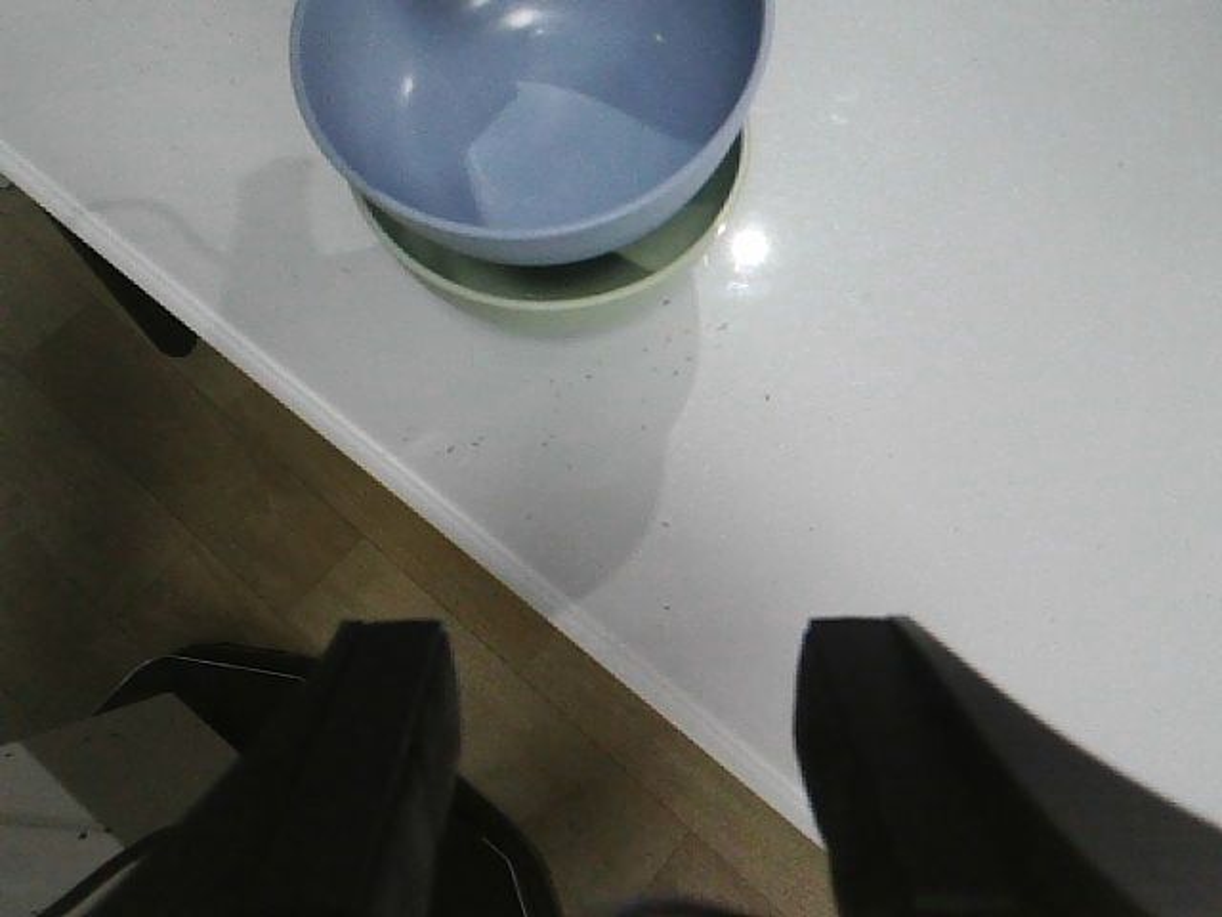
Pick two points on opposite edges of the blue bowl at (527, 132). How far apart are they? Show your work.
Real size ≈ 12.4 cm
Edges: (312, 132), (737, 132)
Size in the image = 737 - 312 = 425 px
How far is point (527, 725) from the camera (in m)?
1.07
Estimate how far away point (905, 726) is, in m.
0.09
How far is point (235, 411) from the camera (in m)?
1.21
